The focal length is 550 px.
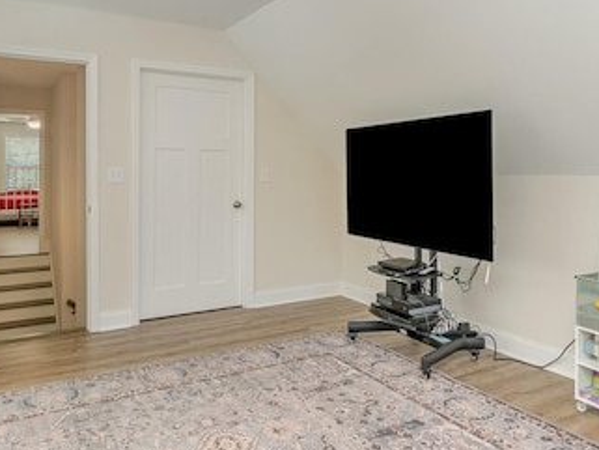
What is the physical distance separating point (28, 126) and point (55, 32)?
729 cm

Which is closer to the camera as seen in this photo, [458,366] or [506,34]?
[506,34]

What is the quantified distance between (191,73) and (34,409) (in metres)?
2.58

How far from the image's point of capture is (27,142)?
11309mm

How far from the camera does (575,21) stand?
223 cm

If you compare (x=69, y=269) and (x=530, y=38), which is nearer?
(x=530, y=38)

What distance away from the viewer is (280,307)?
4735 millimetres

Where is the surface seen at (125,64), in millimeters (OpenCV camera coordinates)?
(-1274, -1201, 4053)

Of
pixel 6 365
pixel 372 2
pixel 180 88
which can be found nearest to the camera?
pixel 372 2

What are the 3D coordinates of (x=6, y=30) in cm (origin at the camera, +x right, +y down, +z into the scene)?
(-193, -130, 365)

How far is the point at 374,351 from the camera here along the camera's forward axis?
139 inches

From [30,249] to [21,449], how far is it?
223 inches

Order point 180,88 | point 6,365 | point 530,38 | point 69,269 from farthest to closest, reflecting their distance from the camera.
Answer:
point 69,269
point 180,88
point 6,365
point 530,38

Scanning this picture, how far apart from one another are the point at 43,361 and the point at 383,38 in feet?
9.34

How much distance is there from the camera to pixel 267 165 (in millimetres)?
4701

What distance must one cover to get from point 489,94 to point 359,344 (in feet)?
5.88

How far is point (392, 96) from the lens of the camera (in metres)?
3.62

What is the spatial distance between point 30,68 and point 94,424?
361 cm

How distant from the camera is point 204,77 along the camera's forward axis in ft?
14.4

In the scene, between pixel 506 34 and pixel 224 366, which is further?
pixel 224 366

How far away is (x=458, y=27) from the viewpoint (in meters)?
2.70

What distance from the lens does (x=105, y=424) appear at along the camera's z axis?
105 inches

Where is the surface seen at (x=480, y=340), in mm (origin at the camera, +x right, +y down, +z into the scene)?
(1107, 688, 3358)
